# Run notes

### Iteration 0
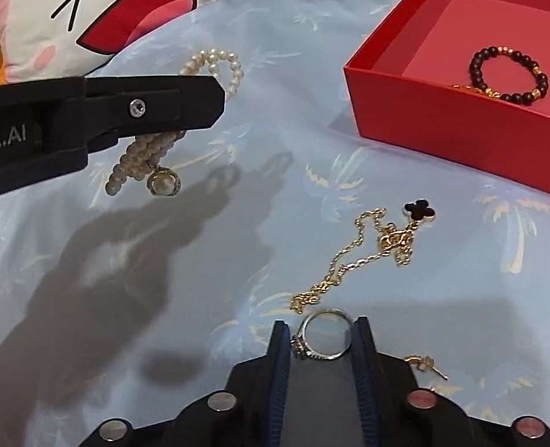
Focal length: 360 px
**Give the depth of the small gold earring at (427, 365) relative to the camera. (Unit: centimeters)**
Approximately 10.9 cm

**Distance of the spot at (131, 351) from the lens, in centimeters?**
Approximately 14.0 cm

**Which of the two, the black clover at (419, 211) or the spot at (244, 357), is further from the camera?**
The black clover at (419, 211)


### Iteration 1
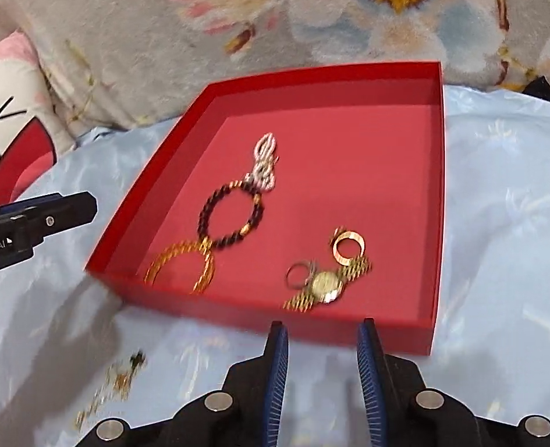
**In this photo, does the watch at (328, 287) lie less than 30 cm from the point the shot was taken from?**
Yes

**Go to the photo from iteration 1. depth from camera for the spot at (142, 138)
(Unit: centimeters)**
Approximately 49.1 cm


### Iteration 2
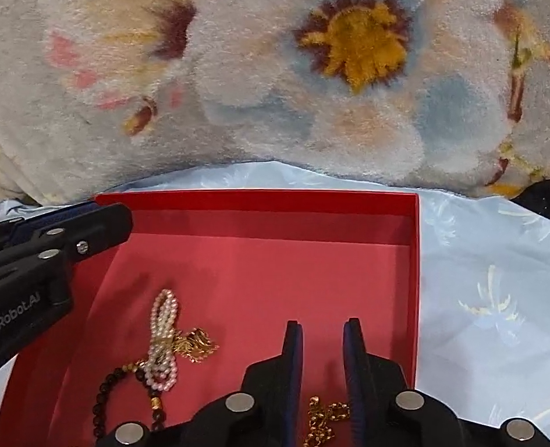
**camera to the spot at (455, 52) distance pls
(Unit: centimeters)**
Approximately 17.6 cm


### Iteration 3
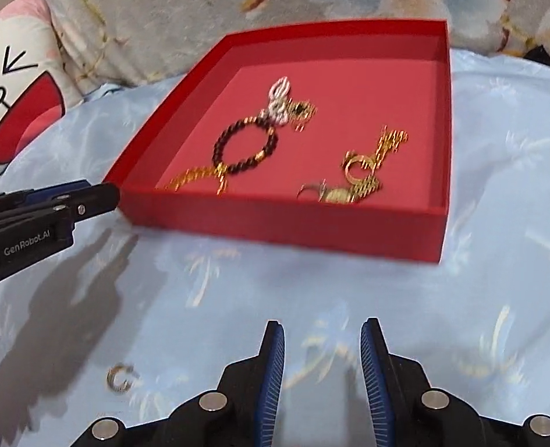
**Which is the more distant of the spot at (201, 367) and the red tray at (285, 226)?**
The red tray at (285, 226)

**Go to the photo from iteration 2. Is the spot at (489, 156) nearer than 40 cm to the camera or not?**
Yes

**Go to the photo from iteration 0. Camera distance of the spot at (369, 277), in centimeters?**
Approximately 13.9 cm

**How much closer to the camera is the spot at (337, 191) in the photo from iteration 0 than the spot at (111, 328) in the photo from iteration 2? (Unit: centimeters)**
6.6 cm

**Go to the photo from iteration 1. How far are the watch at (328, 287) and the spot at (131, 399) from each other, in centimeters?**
Approximately 15.2 cm

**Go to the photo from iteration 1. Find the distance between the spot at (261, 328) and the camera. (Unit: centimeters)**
Approximately 21.0 cm

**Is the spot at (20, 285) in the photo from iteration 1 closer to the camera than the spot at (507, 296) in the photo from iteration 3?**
No

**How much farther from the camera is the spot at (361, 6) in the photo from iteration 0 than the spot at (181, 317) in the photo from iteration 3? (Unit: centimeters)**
11.9 cm

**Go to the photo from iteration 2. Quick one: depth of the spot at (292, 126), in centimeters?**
Approximately 26.4 cm

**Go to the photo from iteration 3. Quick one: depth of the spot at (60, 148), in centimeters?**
Approximately 46.0 cm

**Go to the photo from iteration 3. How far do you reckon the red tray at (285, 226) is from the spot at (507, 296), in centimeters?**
Approximately 13.3 cm

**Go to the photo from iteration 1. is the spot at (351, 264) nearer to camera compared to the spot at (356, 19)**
Yes

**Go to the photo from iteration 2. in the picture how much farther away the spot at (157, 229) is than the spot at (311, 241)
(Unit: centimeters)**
Approximately 3.9 cm

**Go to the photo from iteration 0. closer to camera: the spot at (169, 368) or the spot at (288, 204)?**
The spot at (169, 368)

